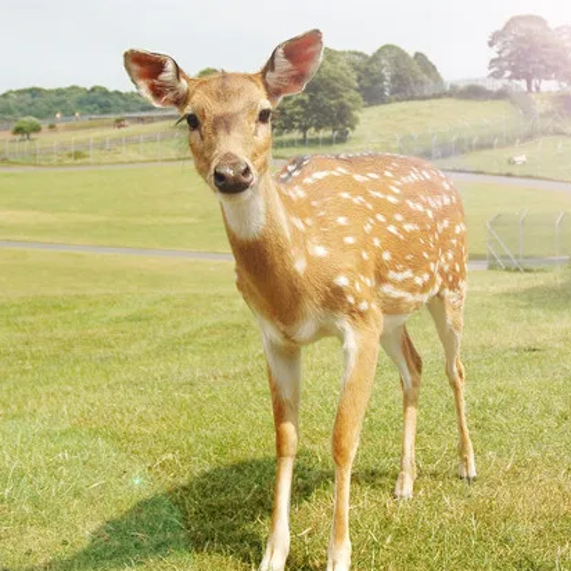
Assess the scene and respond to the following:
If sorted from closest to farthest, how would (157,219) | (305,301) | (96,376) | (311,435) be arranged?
(305,301) < (311,435) < (96,376) < (157,219)

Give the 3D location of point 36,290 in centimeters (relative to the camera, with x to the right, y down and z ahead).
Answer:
(-662, 13, 2580)

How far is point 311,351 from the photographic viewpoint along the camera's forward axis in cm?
1426

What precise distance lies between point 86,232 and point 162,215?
7663 mm

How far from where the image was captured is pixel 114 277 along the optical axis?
1152 inches

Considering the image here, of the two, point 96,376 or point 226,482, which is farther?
point 96,376

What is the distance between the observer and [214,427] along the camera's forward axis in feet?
27.2

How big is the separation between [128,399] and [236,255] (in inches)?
198

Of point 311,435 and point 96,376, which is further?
point 96,376

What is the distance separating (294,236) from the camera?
536cm

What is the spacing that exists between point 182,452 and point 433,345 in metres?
7.17

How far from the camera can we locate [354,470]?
7.20 meters

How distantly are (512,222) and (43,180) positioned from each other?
38.5 m

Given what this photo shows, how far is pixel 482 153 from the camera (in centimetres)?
6760

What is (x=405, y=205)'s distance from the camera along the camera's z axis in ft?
21.6

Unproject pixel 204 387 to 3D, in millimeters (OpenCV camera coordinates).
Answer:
(-900, 1134, 10687)

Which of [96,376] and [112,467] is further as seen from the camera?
[96,376]

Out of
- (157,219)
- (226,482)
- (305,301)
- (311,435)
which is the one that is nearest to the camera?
(305,301)

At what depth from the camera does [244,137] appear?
15.8 ft

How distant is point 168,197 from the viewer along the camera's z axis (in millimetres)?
59108

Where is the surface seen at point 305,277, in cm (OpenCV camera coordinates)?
(11, -4, 536)

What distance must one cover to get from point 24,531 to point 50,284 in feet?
73.7

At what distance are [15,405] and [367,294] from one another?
6.07 m
